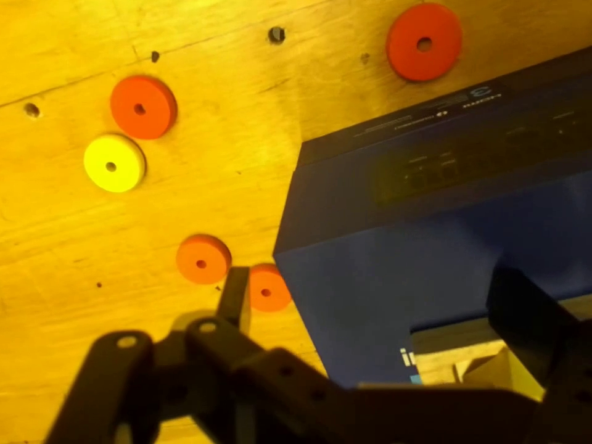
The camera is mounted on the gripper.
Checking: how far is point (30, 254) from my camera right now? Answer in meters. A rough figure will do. It's roughly 0.34 meters from the lens.
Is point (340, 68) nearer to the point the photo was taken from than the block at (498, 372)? no
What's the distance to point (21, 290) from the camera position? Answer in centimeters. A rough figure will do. Approximately 36 centimeters.
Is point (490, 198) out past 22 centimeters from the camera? no
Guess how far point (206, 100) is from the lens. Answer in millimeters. Approximately 265 millimeters.
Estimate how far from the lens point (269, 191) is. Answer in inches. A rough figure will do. It's about 11 inches away.
